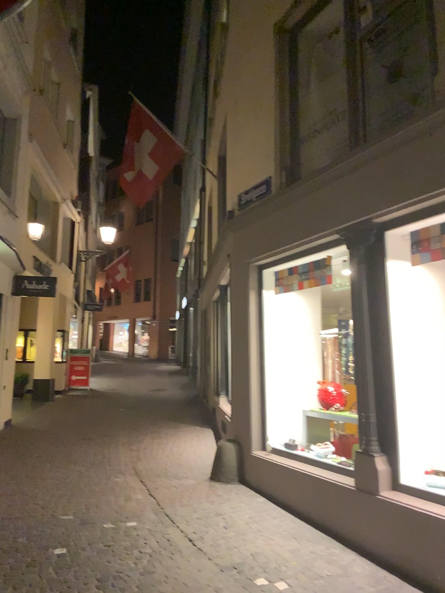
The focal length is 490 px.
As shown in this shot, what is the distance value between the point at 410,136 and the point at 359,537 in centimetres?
323

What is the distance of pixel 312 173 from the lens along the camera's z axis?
490 centimetres

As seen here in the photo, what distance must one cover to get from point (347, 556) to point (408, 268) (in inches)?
96.2

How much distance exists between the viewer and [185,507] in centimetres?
483

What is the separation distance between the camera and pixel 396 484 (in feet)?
13.2

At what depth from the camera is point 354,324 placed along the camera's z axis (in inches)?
174

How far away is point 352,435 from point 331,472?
518mm

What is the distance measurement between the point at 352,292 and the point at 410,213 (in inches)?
35.8

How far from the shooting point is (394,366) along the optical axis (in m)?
4.28

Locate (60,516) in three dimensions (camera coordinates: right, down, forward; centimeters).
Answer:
(-146, 205, 445)

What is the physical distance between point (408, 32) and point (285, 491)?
14.1 feet

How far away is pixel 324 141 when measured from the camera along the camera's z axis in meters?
4.93

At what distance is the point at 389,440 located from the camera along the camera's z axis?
13.6 ft

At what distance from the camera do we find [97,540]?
401cm

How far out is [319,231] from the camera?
15.9 feet

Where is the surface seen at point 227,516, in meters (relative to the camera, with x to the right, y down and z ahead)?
(0.05, 2.13, 4.64)

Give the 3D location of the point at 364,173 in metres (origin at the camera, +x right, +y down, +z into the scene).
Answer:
(1.23, -1.01, 4.28)
